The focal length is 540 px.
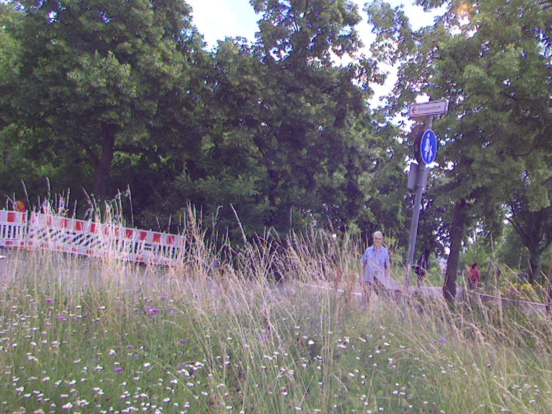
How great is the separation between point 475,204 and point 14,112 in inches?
540

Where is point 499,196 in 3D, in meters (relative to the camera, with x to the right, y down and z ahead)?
(5.62, -0.26, 13.15)

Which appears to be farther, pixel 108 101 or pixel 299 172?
pixel 299 172

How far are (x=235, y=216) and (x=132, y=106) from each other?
4.49 m

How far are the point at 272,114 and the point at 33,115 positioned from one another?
8952 millimetres

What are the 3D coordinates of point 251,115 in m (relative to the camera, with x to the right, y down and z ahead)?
(-0.75, -2.88, 18.34)

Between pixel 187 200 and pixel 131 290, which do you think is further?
pixel 187 200

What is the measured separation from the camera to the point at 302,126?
18.8 meters

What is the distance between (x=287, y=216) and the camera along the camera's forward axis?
18.6m

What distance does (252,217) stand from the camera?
1706 cm

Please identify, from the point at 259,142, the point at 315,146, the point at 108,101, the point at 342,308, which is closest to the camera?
the point at 342,308

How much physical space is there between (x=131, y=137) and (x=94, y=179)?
6924 mm

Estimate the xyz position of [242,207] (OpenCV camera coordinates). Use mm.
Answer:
(-970, 37, 16928)

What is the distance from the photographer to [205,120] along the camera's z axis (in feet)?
56.0

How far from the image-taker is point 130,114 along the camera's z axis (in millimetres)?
16237

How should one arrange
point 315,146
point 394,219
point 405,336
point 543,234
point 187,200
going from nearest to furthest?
point 405,336
point 187,200
point 315,146
point 543,234
point 394,219

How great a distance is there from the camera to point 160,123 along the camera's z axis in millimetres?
17921

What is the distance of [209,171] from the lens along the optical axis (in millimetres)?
17921

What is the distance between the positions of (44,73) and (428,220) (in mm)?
35589

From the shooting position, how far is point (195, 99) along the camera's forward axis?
21.6 meters

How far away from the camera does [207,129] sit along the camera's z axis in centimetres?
1843

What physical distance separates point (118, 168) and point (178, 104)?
3557 millimetres

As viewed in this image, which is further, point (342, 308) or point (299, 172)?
point (299, 172)
